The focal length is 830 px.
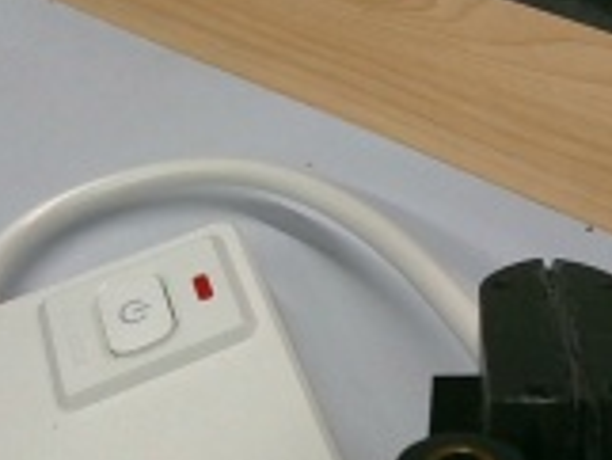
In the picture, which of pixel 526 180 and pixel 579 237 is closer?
pixel 579 237

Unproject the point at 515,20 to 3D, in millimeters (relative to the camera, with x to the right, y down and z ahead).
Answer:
(74, -74, 287)

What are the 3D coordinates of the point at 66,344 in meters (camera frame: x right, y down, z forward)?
(-0.045, 0.022, 0.171)

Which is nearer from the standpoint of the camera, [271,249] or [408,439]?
[408,439]

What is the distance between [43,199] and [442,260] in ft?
0.360

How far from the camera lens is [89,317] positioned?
0.174 metres

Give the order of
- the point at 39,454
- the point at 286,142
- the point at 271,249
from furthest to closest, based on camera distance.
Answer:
the point at 286,142, the point at 271,249, the point at 39,454

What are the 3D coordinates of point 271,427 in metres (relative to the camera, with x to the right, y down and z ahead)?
(-0.006, 0.035, 0.150)

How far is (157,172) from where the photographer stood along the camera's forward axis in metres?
0.220

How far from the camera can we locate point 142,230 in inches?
8.76

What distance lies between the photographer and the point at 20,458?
15.8 centimetres

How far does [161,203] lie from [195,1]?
0.415ft

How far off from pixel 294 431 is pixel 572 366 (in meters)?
0.078

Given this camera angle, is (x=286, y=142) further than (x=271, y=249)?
Yes

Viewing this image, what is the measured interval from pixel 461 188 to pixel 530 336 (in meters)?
0.128

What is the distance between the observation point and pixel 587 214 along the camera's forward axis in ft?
0.741

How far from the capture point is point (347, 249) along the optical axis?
0.679ft

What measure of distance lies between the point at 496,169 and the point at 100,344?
12.8 centimetres

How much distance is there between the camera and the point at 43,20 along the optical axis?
295 millimetres

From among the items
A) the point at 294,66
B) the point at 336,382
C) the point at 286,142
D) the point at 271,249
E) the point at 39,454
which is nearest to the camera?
the point at 39,454

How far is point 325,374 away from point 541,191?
92 millimetres

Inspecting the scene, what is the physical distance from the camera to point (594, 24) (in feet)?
4.054

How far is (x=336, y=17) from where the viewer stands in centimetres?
30.5
